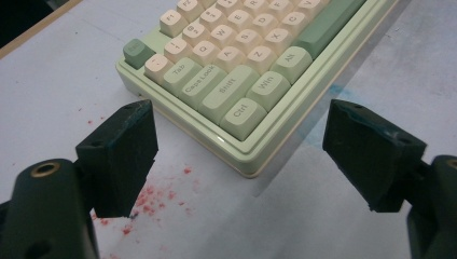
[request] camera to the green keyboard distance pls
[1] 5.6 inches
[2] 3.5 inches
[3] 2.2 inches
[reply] [1] 5.6 inches
